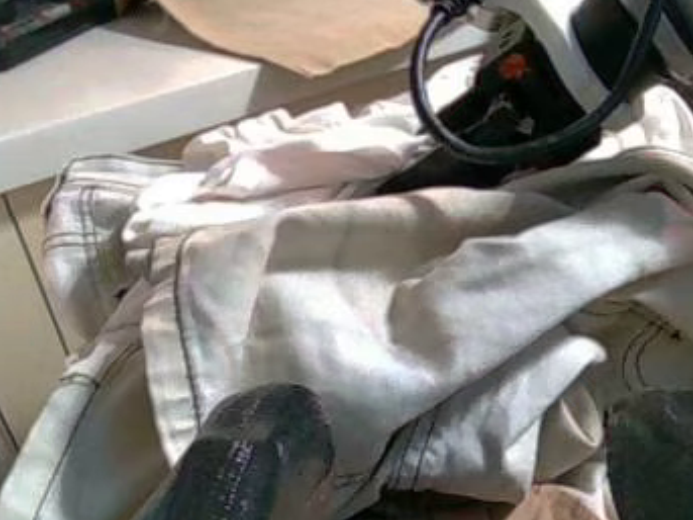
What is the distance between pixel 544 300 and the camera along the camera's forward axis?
26.7 centimetres

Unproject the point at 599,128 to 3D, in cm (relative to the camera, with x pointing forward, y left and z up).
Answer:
(32.3, -9.9, 5.1)

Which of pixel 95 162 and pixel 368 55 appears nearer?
pixel 95 162

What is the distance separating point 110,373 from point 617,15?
8.83 inches

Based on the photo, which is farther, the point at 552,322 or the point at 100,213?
the point at 100,213

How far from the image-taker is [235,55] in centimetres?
67.2

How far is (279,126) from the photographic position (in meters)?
0.453

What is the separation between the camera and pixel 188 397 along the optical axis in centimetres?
24.4

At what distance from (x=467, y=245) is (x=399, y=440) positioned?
68 mm

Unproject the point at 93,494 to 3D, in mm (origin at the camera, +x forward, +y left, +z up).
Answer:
(263, 81, -75)

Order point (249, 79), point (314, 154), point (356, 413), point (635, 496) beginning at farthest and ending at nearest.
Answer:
point (249, 79), point (314, 154), point (356, 413), point (635, 496)

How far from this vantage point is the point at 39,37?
0.702 metres

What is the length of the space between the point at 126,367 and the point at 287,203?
0.144 metres

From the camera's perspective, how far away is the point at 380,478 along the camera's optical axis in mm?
262

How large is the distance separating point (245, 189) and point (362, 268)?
126 mm

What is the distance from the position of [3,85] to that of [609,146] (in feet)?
1.560

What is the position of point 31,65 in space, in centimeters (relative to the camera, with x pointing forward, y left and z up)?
(67.1, 24.4, 14.9)

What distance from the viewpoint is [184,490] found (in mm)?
71

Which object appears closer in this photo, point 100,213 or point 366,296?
point 366,296

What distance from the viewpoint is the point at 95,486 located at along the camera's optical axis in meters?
0.263

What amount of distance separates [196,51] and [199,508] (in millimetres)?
642

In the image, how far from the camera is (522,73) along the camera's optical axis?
330mm

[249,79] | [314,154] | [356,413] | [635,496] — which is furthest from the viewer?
[249,79]
